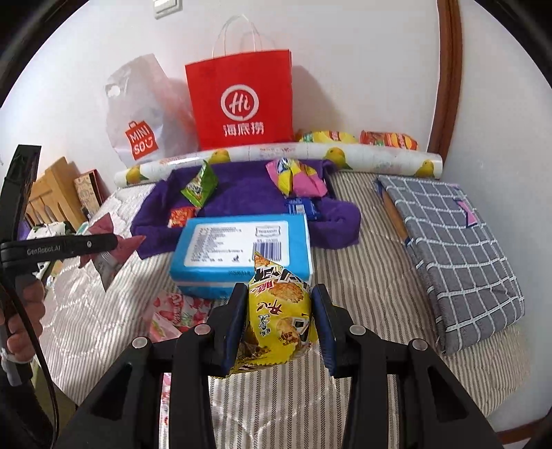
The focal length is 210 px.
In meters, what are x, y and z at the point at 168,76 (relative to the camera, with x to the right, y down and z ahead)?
(-0.318, -0.450, 0.414)

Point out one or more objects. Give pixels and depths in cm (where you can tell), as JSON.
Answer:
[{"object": "towel", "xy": [240, 197], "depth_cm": 38.9}, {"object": "paper roll", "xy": [276, 155]}, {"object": "yellow snack packet", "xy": [280, 317], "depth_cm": 9.0}, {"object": "tissue box", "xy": [240, 248], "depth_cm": 22.4}, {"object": "folded cloth", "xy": [456, 241], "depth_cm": 26.0}]

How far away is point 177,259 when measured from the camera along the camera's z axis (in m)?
0.219

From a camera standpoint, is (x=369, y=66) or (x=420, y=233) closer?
(x=420, y=233)

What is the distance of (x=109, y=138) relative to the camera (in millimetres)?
400

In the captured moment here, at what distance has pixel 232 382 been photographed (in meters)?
0.174

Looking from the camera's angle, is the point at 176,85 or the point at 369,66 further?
the point at 176,85

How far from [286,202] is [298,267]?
0.175 meters

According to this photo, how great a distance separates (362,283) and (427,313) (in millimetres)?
101

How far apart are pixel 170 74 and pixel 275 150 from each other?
0.407m

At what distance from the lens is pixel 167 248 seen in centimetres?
29.8

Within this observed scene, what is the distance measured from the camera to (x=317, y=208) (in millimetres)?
336

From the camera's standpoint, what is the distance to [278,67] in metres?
0.332

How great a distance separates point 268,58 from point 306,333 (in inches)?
18.21

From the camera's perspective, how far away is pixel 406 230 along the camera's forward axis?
29.6 cm

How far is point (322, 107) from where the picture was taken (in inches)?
19.80

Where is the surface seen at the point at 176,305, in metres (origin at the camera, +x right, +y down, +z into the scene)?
(-0.119, 0.081, 0.215)

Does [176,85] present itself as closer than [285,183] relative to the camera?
No
